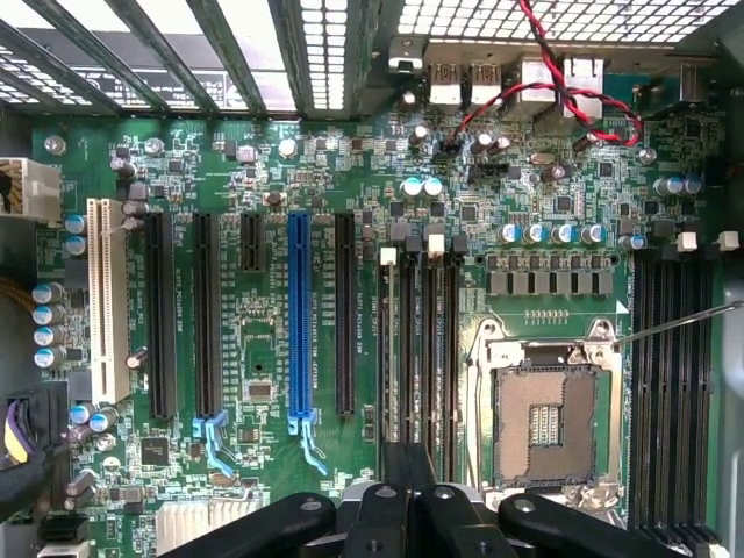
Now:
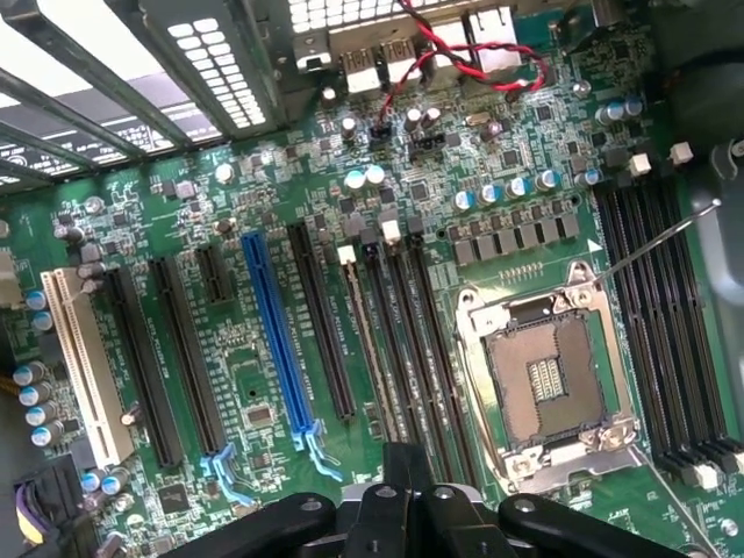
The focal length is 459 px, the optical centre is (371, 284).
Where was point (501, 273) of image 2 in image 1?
[527, 312]
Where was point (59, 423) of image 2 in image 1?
[63, 349]
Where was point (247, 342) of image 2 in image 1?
[266, 316]
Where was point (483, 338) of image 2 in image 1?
[494, 370]
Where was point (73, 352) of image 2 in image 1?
[98, 283]
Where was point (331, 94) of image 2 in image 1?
[411, 99]
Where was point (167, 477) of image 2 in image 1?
[155, 428]
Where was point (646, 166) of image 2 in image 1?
[693, 245]
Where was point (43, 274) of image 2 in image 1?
[89, 201]
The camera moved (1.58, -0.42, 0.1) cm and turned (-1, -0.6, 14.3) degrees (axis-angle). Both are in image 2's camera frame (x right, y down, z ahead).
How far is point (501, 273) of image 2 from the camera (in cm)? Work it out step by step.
Same point in image 1: (527, 312)
Lens distortion: small
Corrected for the turn = (527, 312) rotated by (1, 0.6, -14.3) degrees = (533, 264)
Shift in x = 533 - 501 = 32 px
Pixels from centre = 533 - 371 = 162 px
Depth = (focal length * move right - pixels from centre * move ahead) / shift = (459 * 1.58 - 162 * 0.1) / 32 = (725.22 - 16.2) / 32 = 709.02 / 32 = 22.2 cm
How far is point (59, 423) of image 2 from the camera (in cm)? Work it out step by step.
Same point in image 1: (63, 349)
Lens distortion: small
Corrected for the turn = (63, 349) rotated by (1, 0.6, -14.3) degrees = (95, 413)
Shift in x = 95 - 59 = 36 px
Pixels from centre = 95 - 371 = -276 px
Depth = (focal length * move right - pixels from centre * move ahead) / shift = (459 * 1.58 - (-276) * 0.1) / 36 = (725.22 - (-27.6)) / 36 = 752.82 / 36 = 20.9 cm
